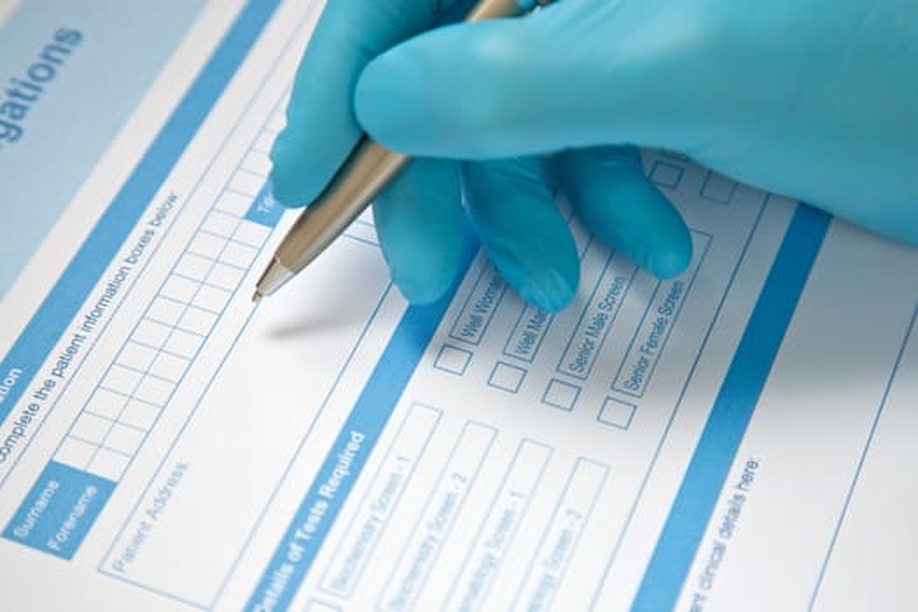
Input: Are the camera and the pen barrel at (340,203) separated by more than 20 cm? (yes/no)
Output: Yes
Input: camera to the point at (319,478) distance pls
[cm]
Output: 41.7
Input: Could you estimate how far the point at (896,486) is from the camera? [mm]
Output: 405
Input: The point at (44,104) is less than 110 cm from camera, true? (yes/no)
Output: Yes
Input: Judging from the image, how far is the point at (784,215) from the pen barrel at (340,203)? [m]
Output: 0.109
